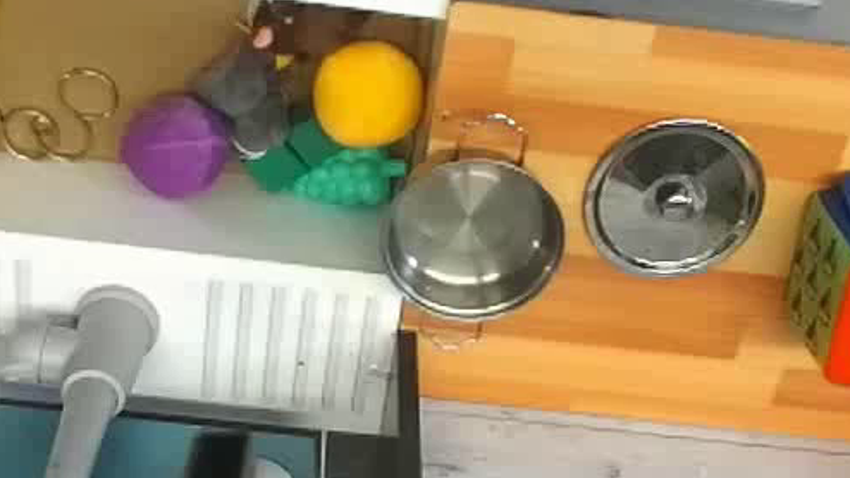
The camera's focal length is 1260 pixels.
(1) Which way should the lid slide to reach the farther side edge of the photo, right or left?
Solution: Left.
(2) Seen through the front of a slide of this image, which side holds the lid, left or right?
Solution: Right.
